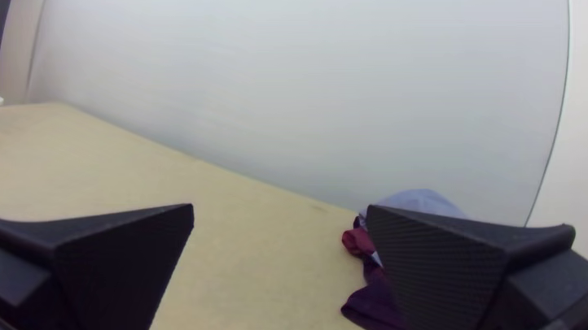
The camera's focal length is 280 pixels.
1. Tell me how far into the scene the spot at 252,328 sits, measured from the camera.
about 22.4 cm
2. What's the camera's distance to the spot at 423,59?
about 53.9 cm
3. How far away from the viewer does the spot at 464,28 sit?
about 50.4 cm
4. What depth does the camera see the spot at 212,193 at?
about 47.6 cm
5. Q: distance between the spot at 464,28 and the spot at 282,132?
about 50.1 cm
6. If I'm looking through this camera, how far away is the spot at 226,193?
about 49.2 cm
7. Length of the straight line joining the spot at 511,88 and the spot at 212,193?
about 71.5 cm
